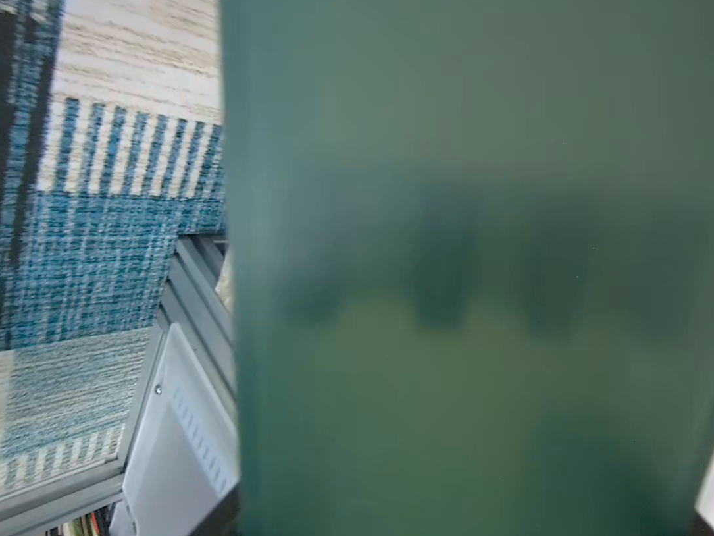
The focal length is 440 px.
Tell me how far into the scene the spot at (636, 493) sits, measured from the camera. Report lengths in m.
0.060 m

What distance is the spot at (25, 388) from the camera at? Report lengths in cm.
46.6 cm

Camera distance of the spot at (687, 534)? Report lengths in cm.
6.3 cm

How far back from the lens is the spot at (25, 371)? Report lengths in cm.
45.5 cm

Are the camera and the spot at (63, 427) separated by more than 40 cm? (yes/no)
Yes

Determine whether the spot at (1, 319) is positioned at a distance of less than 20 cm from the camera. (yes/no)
No

